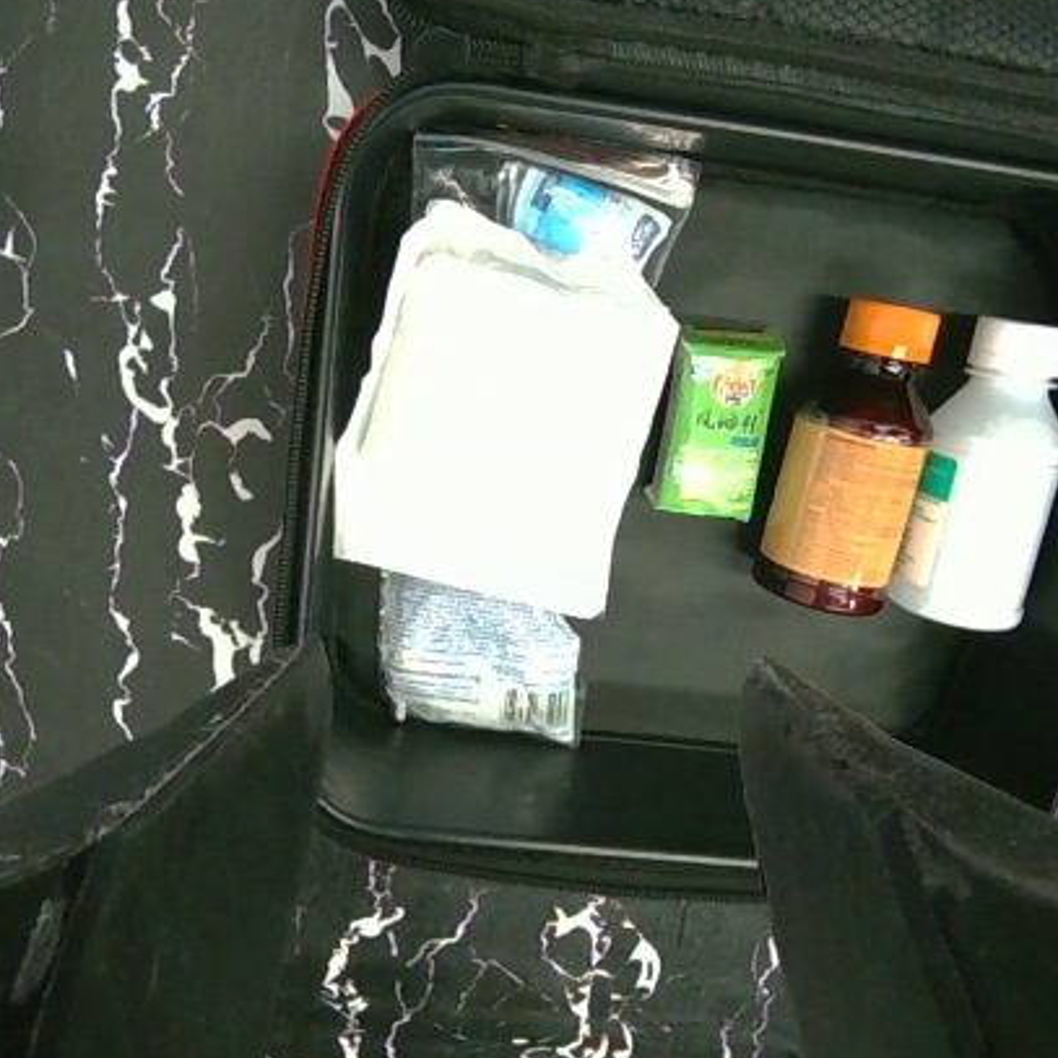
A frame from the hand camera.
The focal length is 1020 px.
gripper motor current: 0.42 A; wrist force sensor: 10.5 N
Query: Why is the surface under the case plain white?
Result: It isn't plain white; it's black with white marble-like veins.
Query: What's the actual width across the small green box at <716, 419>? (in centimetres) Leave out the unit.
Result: 3.6
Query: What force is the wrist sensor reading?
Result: 10.5 N
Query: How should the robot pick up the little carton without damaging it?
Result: Grip its sides gently, without crushing it.
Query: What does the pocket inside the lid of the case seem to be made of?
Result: It seems to be made of black mesh fabric.
